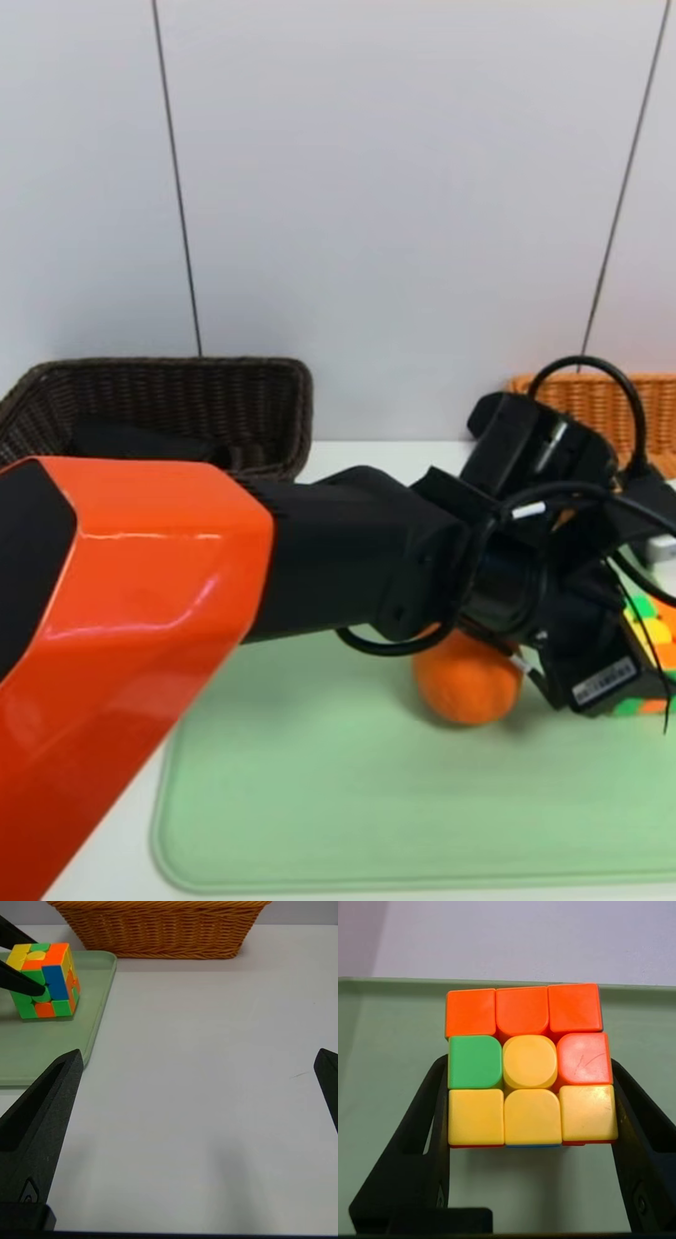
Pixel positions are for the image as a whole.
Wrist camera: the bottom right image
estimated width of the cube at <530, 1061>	1.9 centimeters
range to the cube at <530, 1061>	10.8 centimeters
